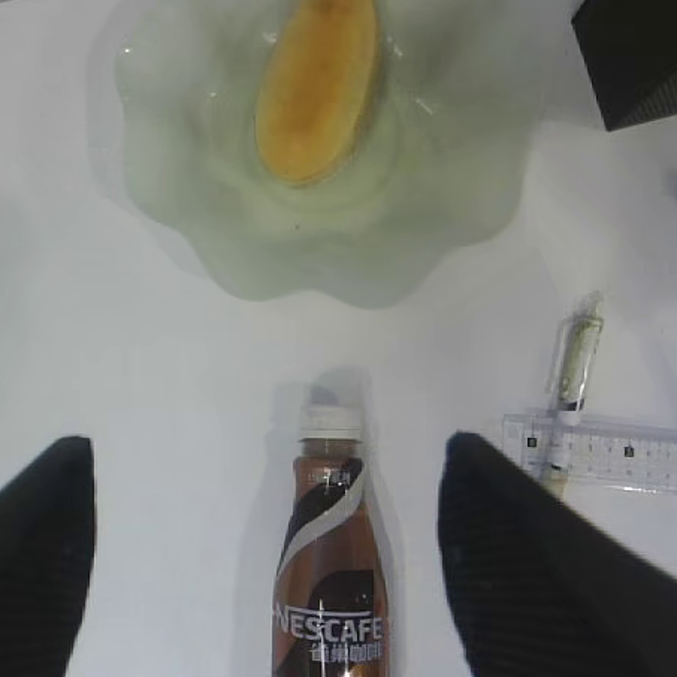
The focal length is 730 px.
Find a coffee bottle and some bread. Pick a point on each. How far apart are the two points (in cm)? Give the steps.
Coffee bottle: pixel (331, 603), depth: about 34.5 cm
Bread: pixel (320, 72), depth: about 37.1 cm
Difference in the image plane: about 25.6 cm
Depth difference = 37.1 - 34.5 = 2.6 cm
Straight-line distance = sqrt(difference in the image plane^2 + depth difference^2) = sqrt(25.6^2 + 2.6^2) = 25.7 cm
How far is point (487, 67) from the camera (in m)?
0.39
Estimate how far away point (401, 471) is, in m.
0.40
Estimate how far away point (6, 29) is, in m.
0.46
